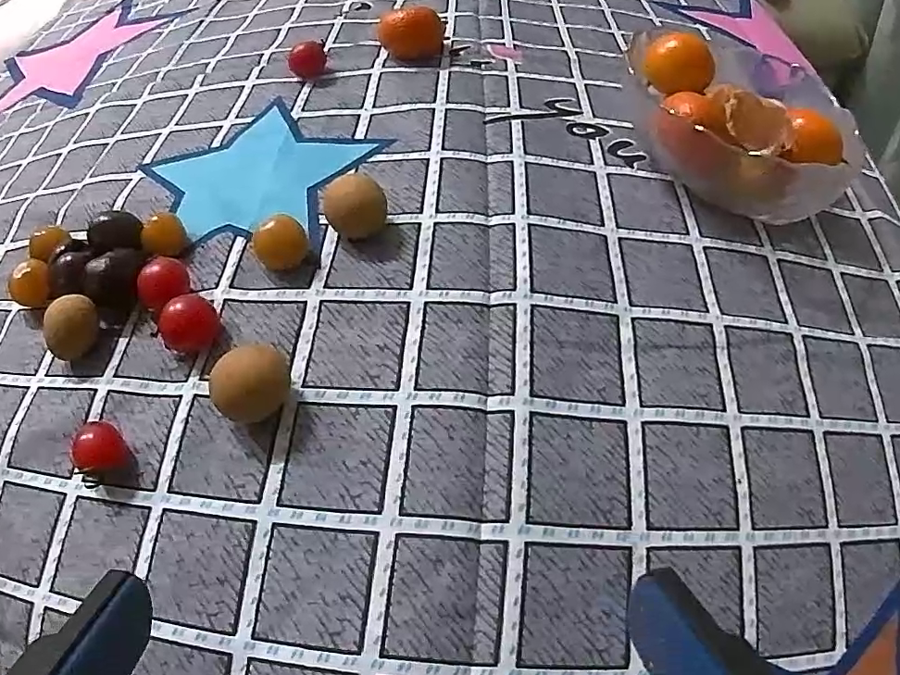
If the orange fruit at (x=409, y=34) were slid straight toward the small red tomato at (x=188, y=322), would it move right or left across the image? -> left
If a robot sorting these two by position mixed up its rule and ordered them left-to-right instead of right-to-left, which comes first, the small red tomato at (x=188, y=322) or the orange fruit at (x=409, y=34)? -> the small red tomato
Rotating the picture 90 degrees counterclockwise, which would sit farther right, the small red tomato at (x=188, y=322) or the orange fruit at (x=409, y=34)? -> the small red tomato
